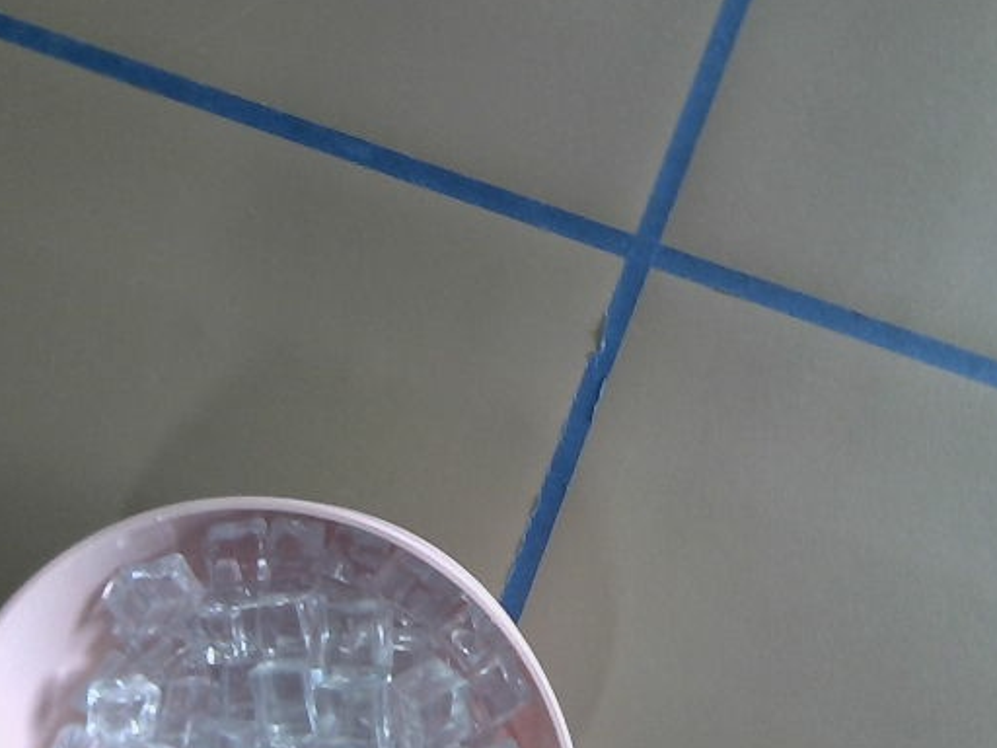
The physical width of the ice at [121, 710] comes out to 1 in.
